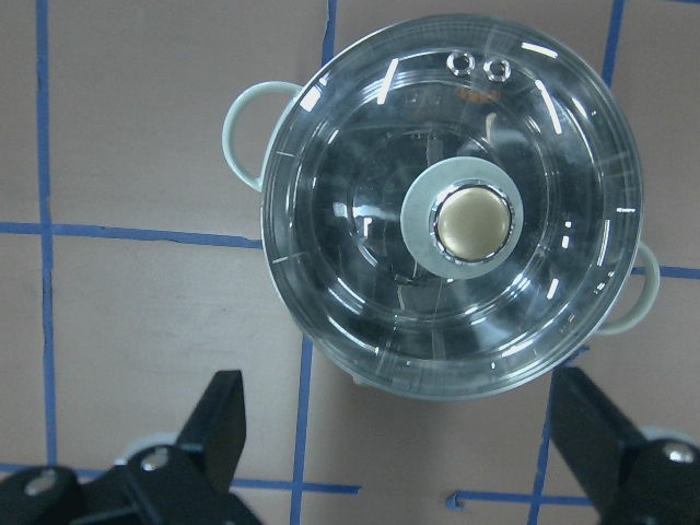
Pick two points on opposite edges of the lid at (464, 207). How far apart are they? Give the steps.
True span ≈ 23.6 cm
Opposite edges: (264, 207), (640, 207)
Apparent span = 640 - 264 = 376 px
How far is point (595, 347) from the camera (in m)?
0.48
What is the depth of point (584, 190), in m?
0.34
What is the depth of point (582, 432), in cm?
12.3
